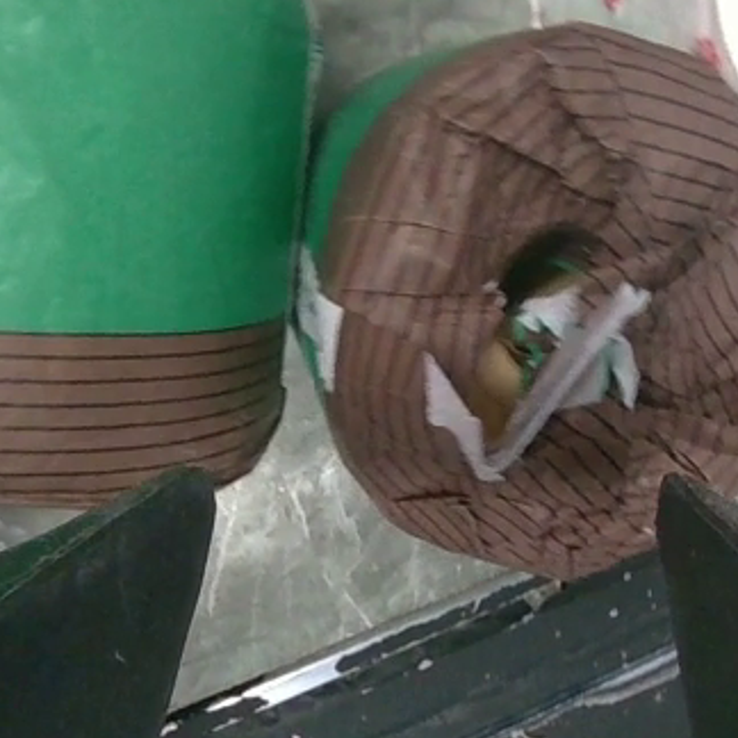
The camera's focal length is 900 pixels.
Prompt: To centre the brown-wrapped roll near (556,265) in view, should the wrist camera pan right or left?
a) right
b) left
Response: a

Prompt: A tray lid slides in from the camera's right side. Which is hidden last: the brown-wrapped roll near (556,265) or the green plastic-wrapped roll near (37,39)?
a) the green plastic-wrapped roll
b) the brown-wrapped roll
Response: a

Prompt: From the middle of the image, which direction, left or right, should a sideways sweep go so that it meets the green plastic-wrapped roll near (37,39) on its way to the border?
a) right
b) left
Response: b

